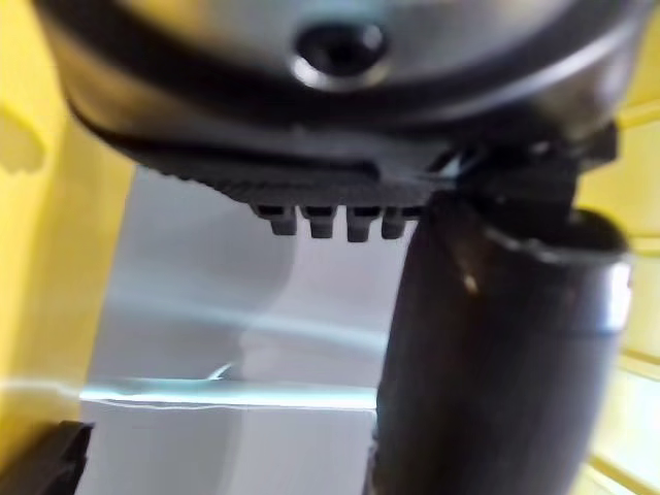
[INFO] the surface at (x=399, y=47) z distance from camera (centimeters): 4.5
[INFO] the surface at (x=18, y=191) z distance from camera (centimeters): 6.3
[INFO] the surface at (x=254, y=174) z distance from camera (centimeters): 6.4
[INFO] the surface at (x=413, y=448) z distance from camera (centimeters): 6.1
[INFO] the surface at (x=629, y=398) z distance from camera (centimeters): 15.2
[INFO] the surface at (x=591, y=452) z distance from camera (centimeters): 16.4
